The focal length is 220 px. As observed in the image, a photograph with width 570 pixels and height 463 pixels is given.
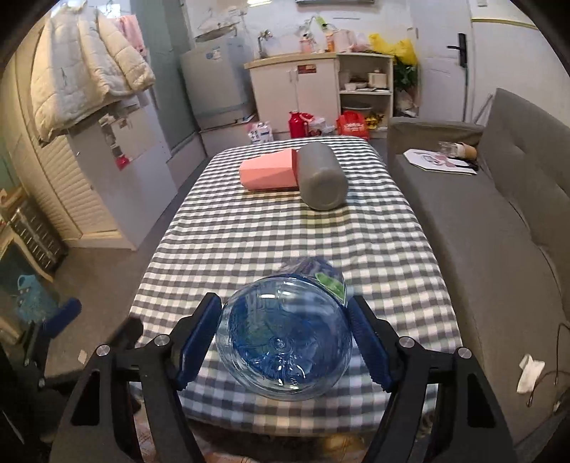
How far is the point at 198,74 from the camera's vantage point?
1364 millimetres

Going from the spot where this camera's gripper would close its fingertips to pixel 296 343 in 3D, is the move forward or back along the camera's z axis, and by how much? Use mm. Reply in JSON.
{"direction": "back", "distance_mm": 30}

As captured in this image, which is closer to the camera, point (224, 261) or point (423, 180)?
point (224, 261)

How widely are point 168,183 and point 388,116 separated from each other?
6.478 ft

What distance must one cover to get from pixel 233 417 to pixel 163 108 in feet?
6.136

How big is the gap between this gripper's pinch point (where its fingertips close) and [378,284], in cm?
13.3

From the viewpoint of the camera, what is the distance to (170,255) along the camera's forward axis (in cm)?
29.8

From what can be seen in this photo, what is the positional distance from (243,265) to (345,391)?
7.25 inches

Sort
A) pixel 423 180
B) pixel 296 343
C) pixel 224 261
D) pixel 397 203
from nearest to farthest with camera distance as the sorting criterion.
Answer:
1. pixel 296 343
2. pixel 224 261
3. pixel 397 203
4. pixel 423 180

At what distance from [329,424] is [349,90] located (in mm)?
2085

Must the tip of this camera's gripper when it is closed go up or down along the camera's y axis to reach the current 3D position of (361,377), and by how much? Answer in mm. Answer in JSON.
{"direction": "down", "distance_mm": 84}

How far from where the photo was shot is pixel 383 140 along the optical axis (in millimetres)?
1676

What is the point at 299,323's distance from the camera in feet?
0.341

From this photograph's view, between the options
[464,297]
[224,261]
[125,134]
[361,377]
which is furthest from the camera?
[125,134]

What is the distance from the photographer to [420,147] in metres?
0.839

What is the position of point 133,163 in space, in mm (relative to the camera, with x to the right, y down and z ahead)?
(-934, -465, 1059)

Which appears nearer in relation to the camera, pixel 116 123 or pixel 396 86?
pixel 116 123

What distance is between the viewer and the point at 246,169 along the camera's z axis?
1.153 ft

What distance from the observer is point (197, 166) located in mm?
1835

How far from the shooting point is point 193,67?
131.1 cm

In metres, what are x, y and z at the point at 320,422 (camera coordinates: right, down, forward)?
(0.029, 0.151, 0.132)

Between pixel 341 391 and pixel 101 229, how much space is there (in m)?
1.577

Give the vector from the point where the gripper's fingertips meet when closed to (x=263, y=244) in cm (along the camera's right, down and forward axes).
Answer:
(-2.9, -2.9, 15.8)

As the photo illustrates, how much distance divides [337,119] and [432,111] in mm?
872

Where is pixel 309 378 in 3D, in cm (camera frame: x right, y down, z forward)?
(1.2, 6.7, 9.1)

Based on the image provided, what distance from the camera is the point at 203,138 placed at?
1.822 m

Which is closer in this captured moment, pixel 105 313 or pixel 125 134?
pixel 105 313
